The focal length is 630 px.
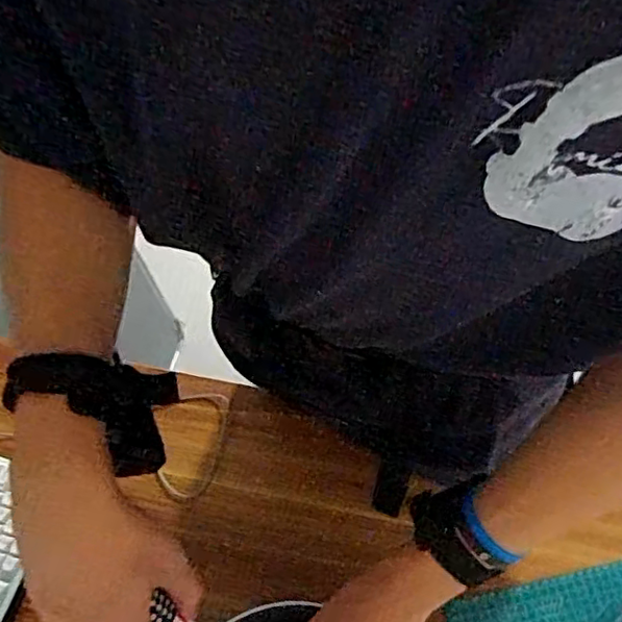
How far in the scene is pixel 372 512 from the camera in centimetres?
70.9

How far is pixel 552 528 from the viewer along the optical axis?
38.2 centimetres

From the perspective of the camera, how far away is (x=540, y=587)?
65.2 cm

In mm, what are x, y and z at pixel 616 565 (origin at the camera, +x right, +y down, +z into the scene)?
(349, 291, 659)

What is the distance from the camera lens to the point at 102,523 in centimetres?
34.1

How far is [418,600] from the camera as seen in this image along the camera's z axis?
0.429 metres

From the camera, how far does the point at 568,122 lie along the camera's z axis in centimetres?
22.2

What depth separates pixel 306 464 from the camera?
0.754 meters

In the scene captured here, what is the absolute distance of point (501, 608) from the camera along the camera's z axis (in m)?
0.641

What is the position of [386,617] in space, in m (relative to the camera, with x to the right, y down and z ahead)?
(0.056, 0.226, 0.425)

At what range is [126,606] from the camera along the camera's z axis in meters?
0.344
